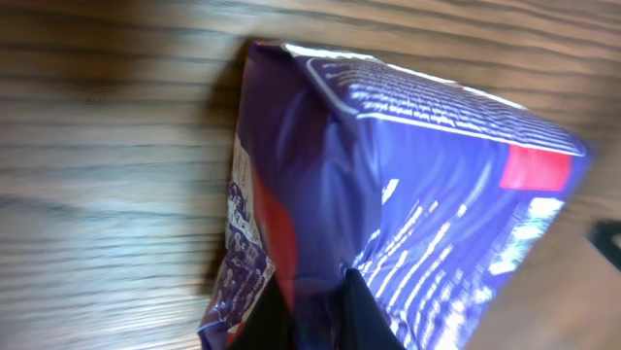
Between the surface at x=163, y=87 and the surface at x=547, y=57, the one closer to the camera is the surface at x=163, y=87.
The range from the camera to the surface at x=72, y=22 is 7.9 centimetres.
The depth at the surface at x=160, y=319 is 13.7 centimetres.
The estimated depth of the surface at x=146, y=284 from the camera is 12.5 centimetres.
The camera is separated from the surface at x=509, y=286 by 29.7 centimetres.
